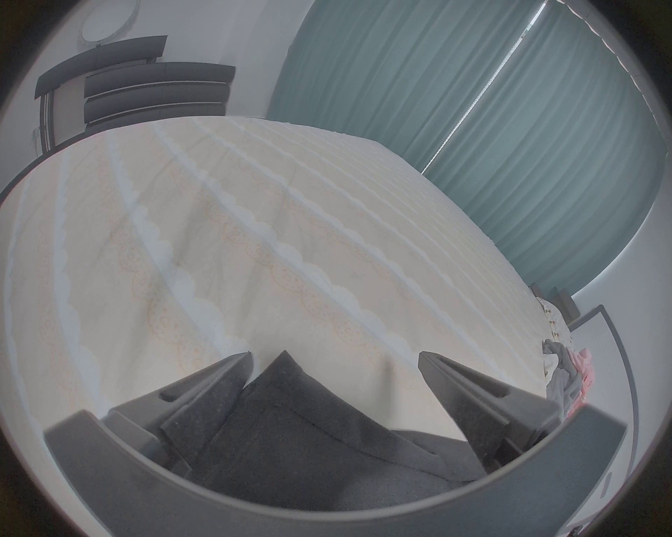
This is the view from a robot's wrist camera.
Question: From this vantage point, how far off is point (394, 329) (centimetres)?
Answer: I'd say 14.5cm.

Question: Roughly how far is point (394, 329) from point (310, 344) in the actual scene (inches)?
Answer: 3.0in or so.

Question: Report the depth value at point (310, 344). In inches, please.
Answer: I'd say 4.3in.

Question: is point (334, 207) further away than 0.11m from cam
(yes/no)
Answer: yes

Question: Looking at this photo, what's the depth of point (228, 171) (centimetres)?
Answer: Its depth is about 17.7cm.

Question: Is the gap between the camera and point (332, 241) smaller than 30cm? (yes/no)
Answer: yes

